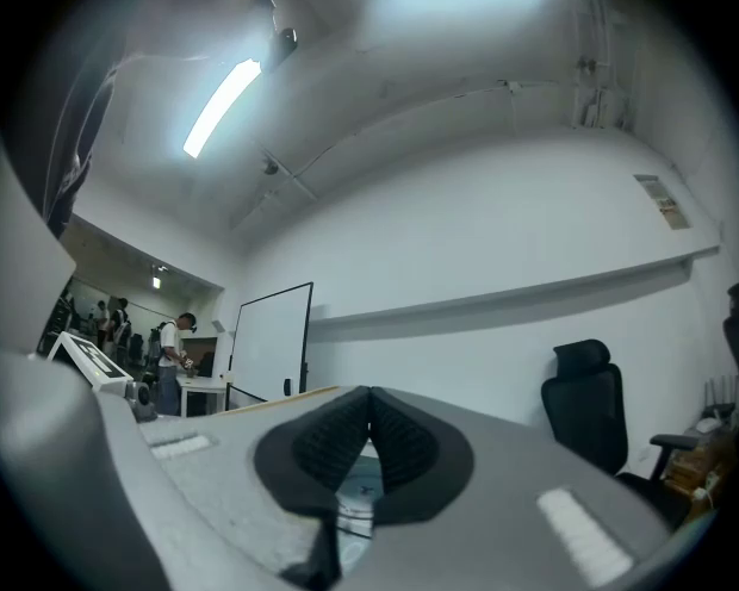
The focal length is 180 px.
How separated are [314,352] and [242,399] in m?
1.270

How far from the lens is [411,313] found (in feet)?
3.778

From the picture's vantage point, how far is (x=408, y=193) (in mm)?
1354

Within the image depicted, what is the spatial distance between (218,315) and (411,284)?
263.7cm

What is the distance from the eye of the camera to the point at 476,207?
102.9 cm

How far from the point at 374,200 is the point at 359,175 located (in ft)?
1.866

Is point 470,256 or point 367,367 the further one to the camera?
point 367,367

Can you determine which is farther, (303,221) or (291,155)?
(303,221)

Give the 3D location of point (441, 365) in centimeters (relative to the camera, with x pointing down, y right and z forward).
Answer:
(40.3, 41.7, 96.0)

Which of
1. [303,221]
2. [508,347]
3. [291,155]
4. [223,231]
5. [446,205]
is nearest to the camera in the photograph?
[508,347]

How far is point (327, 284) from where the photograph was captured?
1.434 m

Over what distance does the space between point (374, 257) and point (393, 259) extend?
153 mm

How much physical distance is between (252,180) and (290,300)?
69.58 inches

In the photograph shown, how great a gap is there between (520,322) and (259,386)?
1.848 meters

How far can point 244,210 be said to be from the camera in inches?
86.95

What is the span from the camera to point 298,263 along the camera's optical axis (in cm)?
174.7

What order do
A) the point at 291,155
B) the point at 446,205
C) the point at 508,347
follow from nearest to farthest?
the point at 508,347
the point at 446,205
the point at 291,155

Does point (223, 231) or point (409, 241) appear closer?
point (409, 241)

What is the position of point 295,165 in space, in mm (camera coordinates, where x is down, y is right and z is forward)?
(-1449, -825, 1666)

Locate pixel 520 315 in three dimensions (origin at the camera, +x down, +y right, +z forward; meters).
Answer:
(0.107, 0.843, 0.830)

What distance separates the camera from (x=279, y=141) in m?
1.391

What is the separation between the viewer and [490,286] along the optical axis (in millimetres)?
848

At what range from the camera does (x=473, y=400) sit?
2.648 feet
